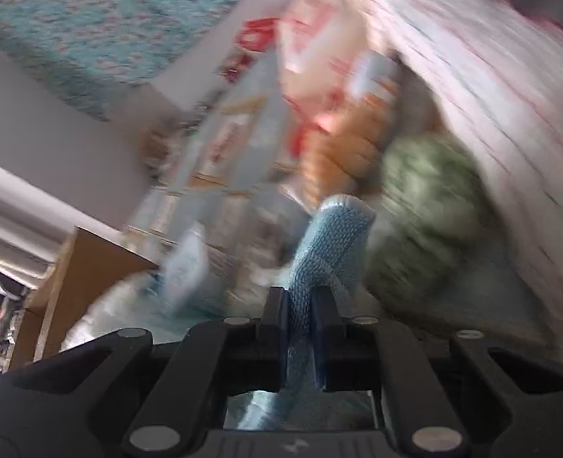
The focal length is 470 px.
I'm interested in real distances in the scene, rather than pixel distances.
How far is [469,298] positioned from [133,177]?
2.123 meters

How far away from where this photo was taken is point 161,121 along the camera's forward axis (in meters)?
2.258

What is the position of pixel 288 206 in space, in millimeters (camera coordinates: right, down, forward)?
(7, -20, 426)

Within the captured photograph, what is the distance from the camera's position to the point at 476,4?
0.222m

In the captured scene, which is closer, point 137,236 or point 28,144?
point 137,236

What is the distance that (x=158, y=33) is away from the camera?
1952 mm

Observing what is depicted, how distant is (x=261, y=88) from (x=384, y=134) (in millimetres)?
317

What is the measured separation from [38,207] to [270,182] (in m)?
1.685

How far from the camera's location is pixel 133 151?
2252 millimetres

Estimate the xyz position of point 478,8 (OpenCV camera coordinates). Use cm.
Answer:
(10.4, -11.4, 21.8)

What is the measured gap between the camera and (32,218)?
1866 mm

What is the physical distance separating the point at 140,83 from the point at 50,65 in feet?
1.514

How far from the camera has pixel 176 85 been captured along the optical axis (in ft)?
7.028

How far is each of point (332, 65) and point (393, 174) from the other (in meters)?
0.176

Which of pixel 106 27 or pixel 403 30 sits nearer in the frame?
pixel 403 30

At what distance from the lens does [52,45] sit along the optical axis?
76.15 inches

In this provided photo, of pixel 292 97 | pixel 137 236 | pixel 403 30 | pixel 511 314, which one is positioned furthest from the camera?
pixel 137 236

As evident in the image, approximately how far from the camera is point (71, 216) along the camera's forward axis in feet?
6.171

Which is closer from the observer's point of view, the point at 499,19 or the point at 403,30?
the point at 499,19

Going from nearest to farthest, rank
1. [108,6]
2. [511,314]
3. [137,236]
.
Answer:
[511,314]
[137,236]
[108,6]

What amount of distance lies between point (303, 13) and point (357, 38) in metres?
0.107

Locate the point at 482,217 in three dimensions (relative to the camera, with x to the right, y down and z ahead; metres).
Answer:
(0.096, -0.004, 0.217)

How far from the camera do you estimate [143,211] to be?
32.29 inches
